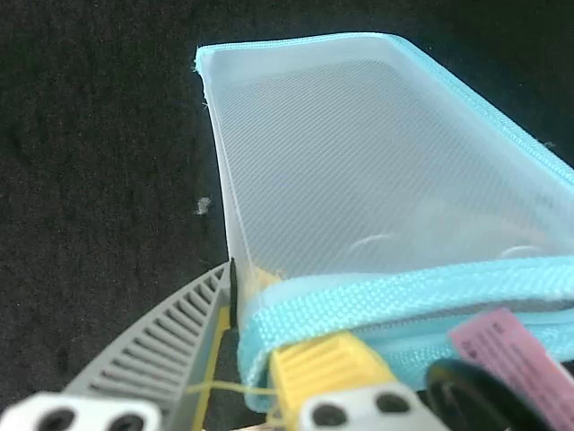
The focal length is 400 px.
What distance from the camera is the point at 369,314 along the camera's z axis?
10.2cm

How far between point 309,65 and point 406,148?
103 millimetres

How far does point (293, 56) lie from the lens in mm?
294

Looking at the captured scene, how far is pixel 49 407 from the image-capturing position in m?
0.071

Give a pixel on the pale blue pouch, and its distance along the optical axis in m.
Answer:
[377, 162], 0.244 m

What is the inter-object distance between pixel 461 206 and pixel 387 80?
0.114 meters

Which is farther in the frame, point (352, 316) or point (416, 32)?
point (416, 32)

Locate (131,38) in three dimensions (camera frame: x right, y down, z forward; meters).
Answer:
(-0.139, -0.160, 0.366)

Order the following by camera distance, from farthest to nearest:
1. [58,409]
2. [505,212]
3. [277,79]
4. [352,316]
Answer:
[277,79] > [505,212] > [352,316] > [58,409]

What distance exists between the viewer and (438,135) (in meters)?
0.248

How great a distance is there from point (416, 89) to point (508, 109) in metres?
0.123

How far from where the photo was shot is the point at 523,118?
342 mm

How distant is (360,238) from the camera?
21.2 cm

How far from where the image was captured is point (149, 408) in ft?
0.240

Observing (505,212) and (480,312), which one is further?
(505,212)

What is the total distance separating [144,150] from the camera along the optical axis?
0.347 metres

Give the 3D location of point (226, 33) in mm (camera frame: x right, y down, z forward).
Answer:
(-53, -163, 362)

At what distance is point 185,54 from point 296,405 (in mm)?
345
